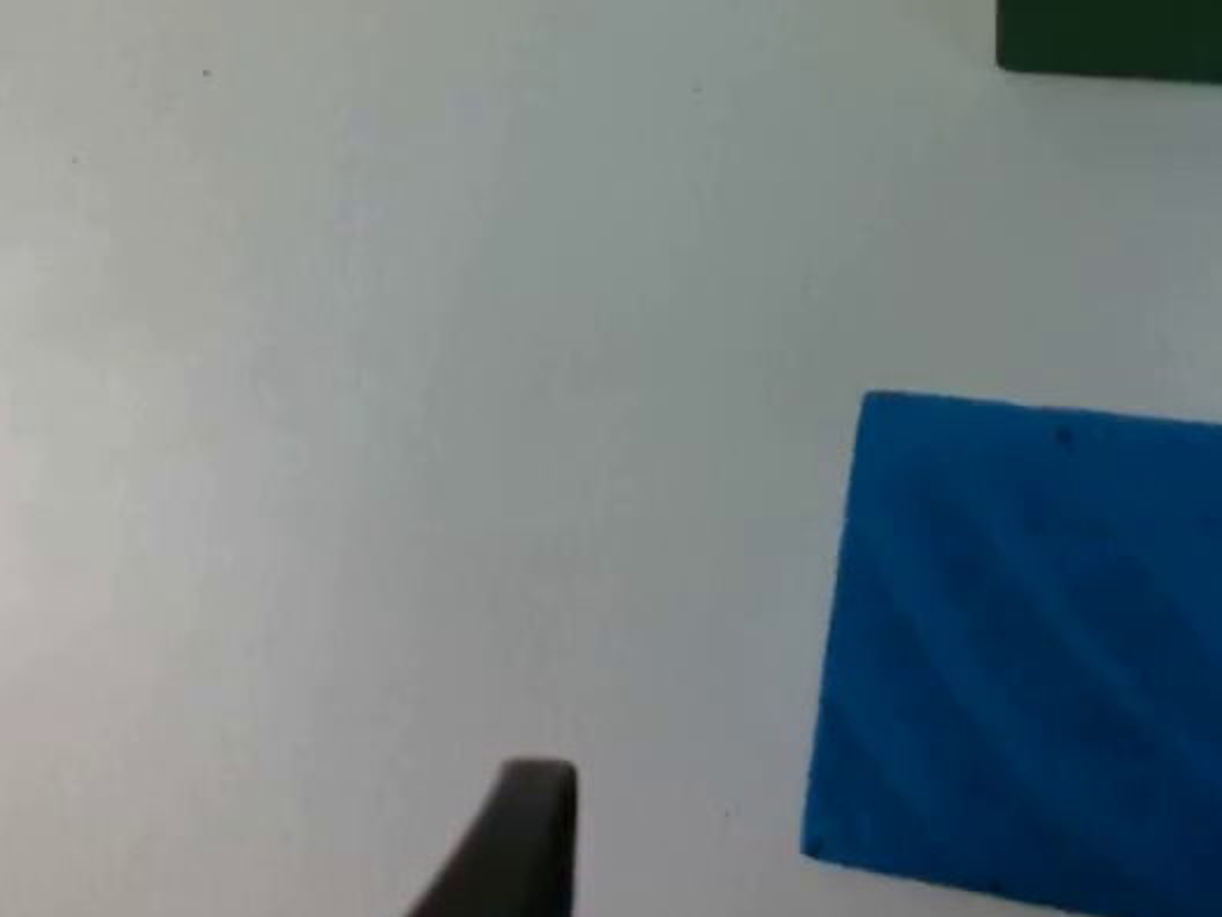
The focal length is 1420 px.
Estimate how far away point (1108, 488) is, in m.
0.148
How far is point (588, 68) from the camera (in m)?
0.234
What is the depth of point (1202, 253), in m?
0.205
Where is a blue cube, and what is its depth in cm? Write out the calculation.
Position in the image: (1087, 666)
Opposite edges: (1060, 909), (1122, 416)
Apparent size = √((1122 - 1060)² + (909 - 416)²) = 497 px
Real size ≈ 5.0 cm
Distance from the camera = focal length × real size / apparent size = 1420 × 5.0 / 497 = 14.3 cm
